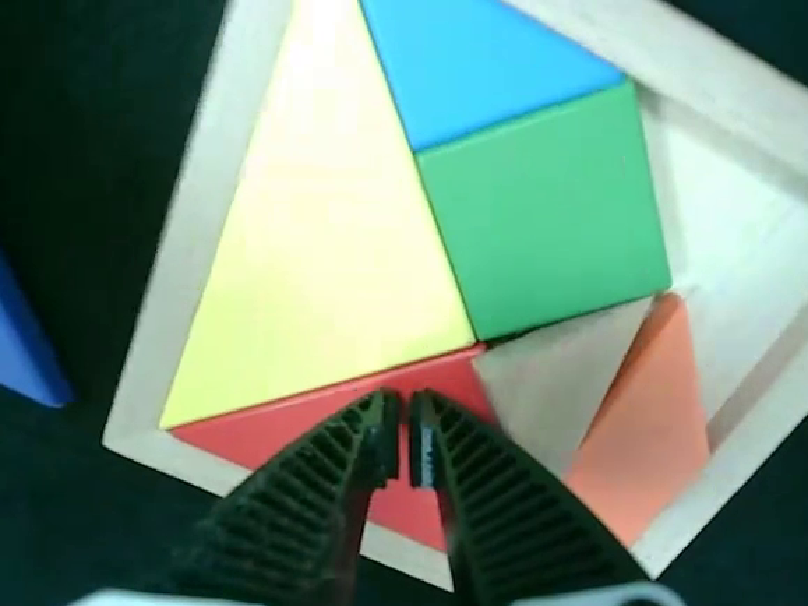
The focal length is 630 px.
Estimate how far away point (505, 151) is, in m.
0.106
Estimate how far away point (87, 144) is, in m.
0.114
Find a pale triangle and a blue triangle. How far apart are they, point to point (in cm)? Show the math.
Pale triangle: pixel (547, 380), depth ≈ 12.0 cm
Blue triangle: pixel (469, 63), depth ≈ 10.1 cm
Gap in the image plane ≈ 5.4 cm
Depth gap = 12.0 − 10.1 = 1.9 cm
Distance = √(gap in the image plane² + depth gap²) = √(5.4² + 1.9²) = 5.7 cm
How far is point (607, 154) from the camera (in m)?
0.105
